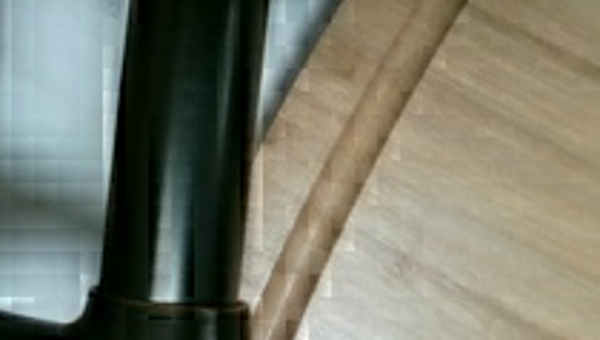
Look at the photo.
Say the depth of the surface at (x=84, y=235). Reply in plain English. The depth of the surface at (x=84, y=235) is 21.4 centimetres.
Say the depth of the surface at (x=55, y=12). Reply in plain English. The depth of the surface at (x=55, y=12) is 21.4 centimetres.
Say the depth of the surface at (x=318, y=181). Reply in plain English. The depth of the surface at (x=318, y=181) is 20.3 centimetres.
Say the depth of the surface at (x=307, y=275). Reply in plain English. The depth of the surface at (x=307, y=275) is 20.3 centimetres.
